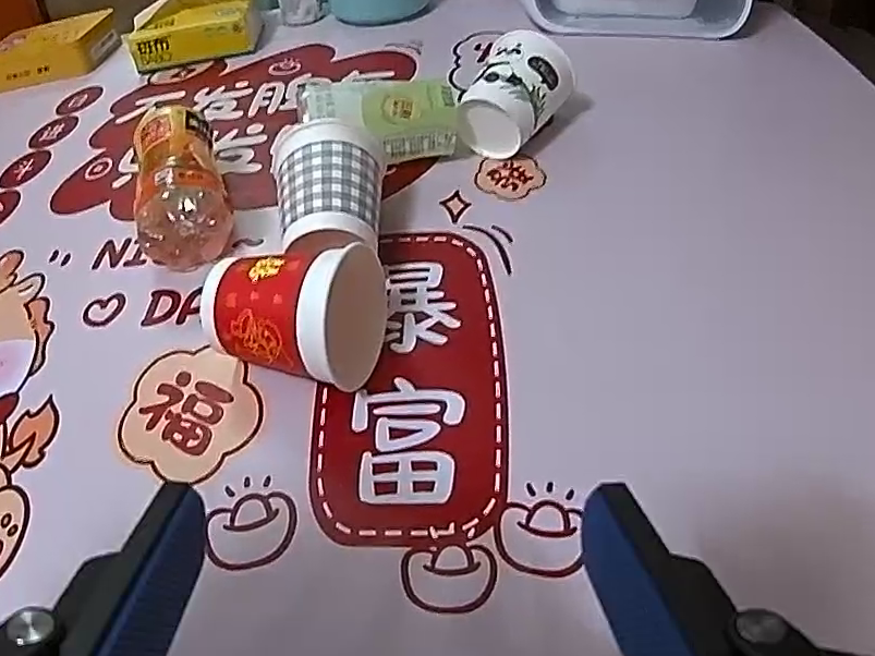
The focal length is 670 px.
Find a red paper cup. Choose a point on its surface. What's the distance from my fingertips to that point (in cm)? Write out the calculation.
Where the fingertips would meet: at (398, 500), depth ≈ 12.9 cm
Red paper cup: at (308, 316), depth ≈ 29.7 cm
Forward = object depth - fingertip depth = 29.7 - 12.9 = 16.8 cm
Right of the fingertips ≈ -3.8 cm
Down from the fingertips ≈ -3.7 cm
Total distance = √(forward² + right² + down²) = √(16.8² + (-3.8)² + (-3.7)²) = 17.6 cm
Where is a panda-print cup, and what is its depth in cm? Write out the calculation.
Position in the image: (526, 80)
Edge pixels: (485, 66), (543, 124)
Span in the image = √((543 - 485)² + (124 - 66)²) = 82 px
True span ≈ 5.8 cm
Depth = focal length · true span / span in the image = 670 · 5.8 / 82 = 47.4 cm
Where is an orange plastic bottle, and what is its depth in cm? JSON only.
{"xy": [181, 203], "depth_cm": 38.6}
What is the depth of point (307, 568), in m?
0.272
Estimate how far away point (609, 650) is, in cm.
23.2
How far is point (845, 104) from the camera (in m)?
0.514
